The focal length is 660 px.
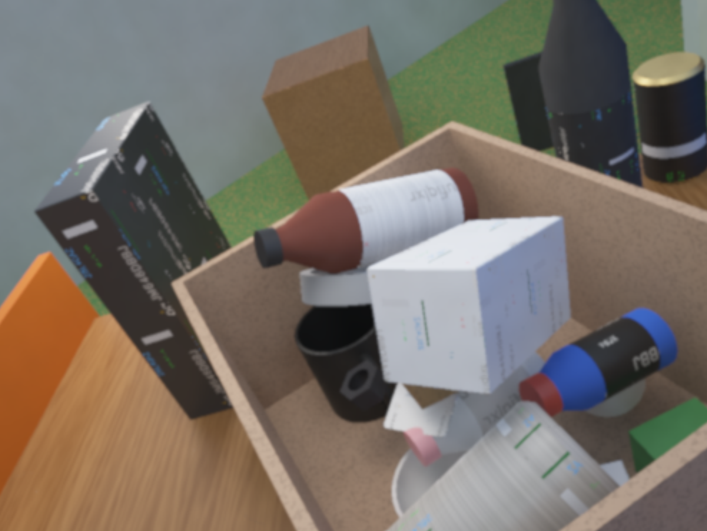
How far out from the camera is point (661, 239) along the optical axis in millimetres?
434

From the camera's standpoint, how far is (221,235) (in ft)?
2.59

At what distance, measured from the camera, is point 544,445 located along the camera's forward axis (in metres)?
0.34

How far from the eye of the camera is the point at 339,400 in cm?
58.1

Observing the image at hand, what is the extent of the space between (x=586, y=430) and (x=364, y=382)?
0.577 ft

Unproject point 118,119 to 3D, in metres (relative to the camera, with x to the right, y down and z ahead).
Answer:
(-0.245, -0.150, 0.696)

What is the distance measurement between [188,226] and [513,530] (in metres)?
0.48

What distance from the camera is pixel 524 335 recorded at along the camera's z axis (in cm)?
38.4

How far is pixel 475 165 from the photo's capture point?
0.62 m

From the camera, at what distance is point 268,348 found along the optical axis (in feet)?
2.06

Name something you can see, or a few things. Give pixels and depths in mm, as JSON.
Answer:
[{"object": "bottle", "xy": [601, 364], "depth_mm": 427}, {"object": "box", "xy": [142, 245], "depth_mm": 591}, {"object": "jar", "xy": [483, 518], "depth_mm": 340}]

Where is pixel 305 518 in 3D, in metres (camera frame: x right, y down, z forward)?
(-0.024, 0.125, 0.318)

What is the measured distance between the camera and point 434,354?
363 millimetres
